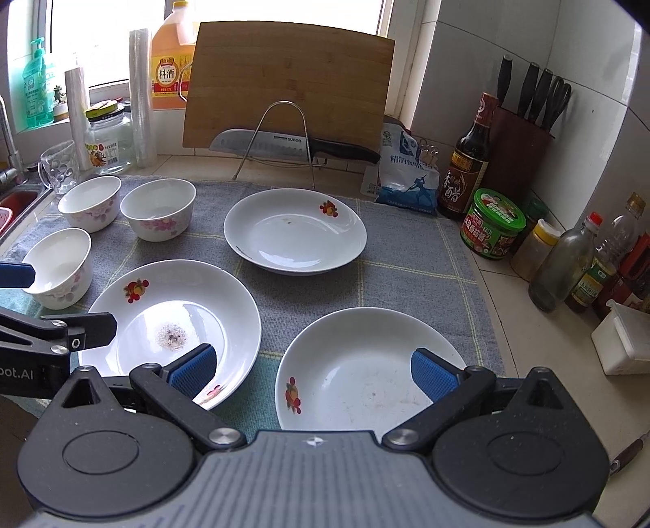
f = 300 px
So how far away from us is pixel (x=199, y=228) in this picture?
approx. 40.2 cm
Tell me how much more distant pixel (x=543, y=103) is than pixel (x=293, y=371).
approx. 12.0 cm
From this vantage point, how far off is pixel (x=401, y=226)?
approx. 47.1 cm
